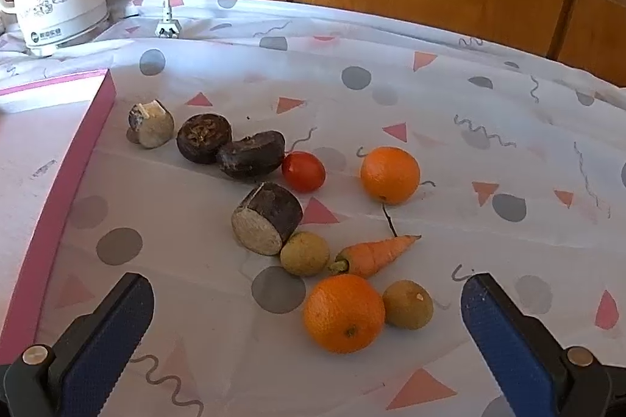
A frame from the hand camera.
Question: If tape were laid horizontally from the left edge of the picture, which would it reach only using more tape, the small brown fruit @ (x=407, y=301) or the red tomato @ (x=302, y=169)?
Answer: The small brown fruit

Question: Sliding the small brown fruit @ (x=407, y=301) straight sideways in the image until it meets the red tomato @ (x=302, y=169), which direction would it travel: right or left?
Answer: Left

